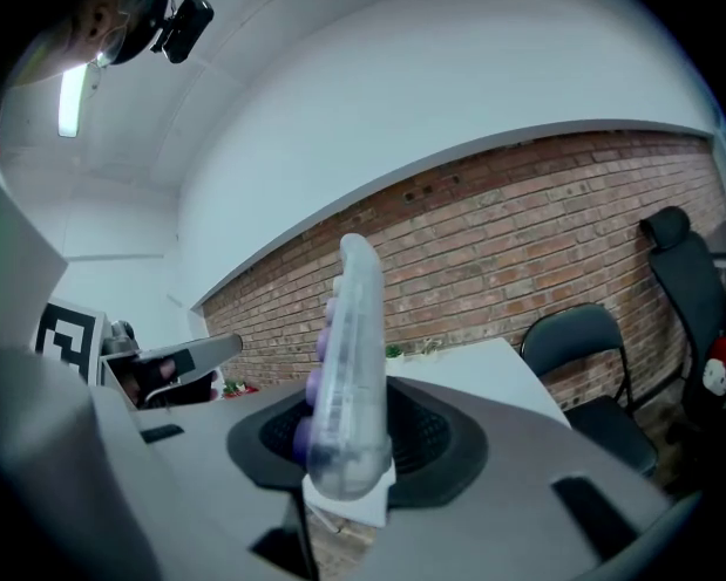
In this image, the depth of the spot at pixel <476, 230> is roughly fifty-five centimetres.
Between the spot at pixel <298, 271> and the spot at pixel <508, 308>, the one closer to the camera is the spot at pixel <508, 308>.
Relative to the camera, the spot at pixel <418, 272> sits at a depth of sixty-five centimetres.
In the real scene, the spot at pixel <508, 308> and the spot at pixel <298, 271> are separated by ninety-four centimetres, point to point.
Along the camera's viewing axis, the spot at pixel <502, 296> is fifty-four centimetres out.
Checking the spot at pixel <246, 299> against the spot at pixel <381, 183>, the farther from the camera turns out to be the spot at pixel <246, 299>.
In the real scene, the spot at pixel <246, 299> and the spot at pixel <476, 230> are separated by one hundred thirty-eight centimetres, point to point.
